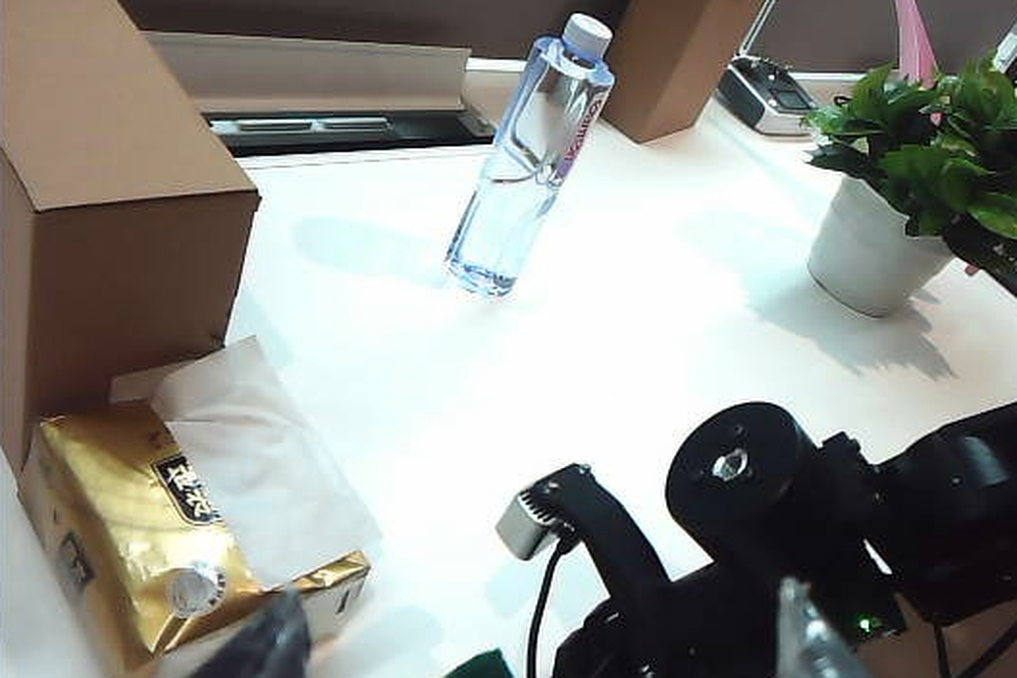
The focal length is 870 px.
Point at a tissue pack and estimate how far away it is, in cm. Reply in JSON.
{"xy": [158, 582], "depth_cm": 36.3}
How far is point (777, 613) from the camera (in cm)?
36.1
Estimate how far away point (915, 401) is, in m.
0.880
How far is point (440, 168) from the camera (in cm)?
83.2
